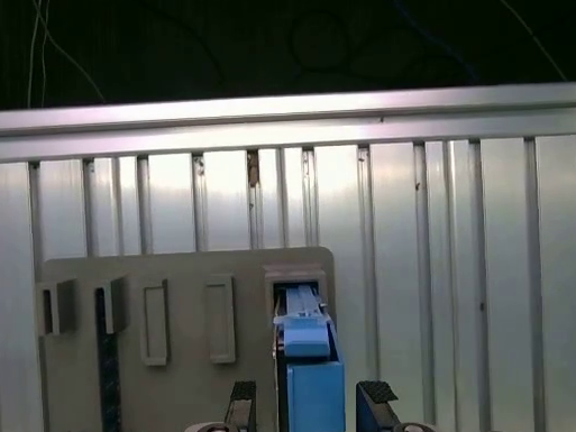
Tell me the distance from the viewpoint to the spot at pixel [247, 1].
1142mm
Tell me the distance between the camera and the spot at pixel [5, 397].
316mm
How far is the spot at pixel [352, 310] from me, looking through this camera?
319mm
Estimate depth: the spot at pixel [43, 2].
1149mm
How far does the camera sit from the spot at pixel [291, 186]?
321mm
